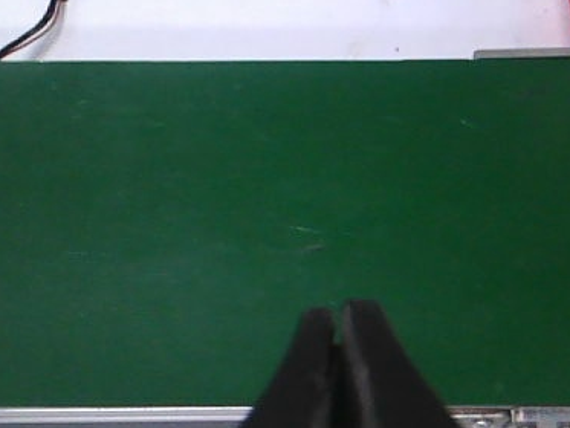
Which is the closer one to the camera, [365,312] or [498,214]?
[365,312]

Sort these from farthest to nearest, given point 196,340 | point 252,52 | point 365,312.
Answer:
point 252,52 > point 196,340 > point 365,312

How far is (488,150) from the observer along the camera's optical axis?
0.999 feet

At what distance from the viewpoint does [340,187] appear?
0.993 feet

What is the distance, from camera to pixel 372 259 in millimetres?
290

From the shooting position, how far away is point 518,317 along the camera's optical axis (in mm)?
277

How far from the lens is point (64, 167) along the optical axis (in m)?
0.314

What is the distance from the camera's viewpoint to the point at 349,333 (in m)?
0.101

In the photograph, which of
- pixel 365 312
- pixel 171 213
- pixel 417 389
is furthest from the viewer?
pixel 171 213

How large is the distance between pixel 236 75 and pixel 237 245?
7.8cm

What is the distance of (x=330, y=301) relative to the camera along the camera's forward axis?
0.285m

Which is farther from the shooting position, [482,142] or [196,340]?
[482,142]

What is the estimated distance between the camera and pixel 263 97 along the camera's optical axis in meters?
0.321

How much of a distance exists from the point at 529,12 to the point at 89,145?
0.255 m

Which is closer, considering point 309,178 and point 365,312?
point 365,312

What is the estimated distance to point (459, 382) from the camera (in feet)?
0.884

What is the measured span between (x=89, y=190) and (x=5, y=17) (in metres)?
0.181

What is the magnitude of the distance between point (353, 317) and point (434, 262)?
0.613ft

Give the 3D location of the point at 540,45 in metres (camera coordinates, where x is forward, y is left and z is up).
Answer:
(0.406, -0.142, 0.094)

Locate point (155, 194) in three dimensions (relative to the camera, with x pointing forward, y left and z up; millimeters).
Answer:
(306, 52, 8)

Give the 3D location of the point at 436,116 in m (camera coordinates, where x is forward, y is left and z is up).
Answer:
(0.312, -0.064, 0.041)

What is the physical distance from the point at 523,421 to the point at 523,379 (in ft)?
0.045

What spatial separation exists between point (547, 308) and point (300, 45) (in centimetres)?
20.9
